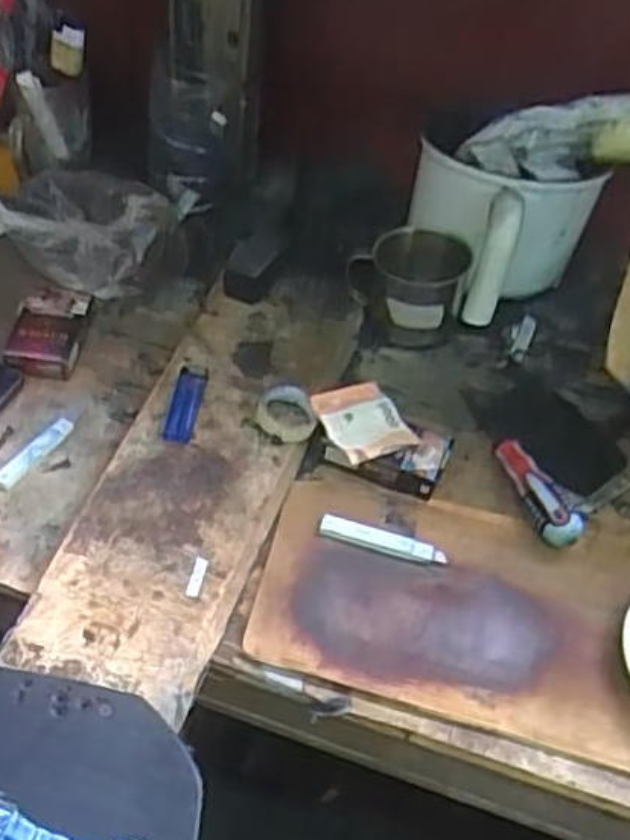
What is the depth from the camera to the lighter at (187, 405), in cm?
71.6
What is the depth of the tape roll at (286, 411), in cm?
70.9
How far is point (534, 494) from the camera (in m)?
0.665
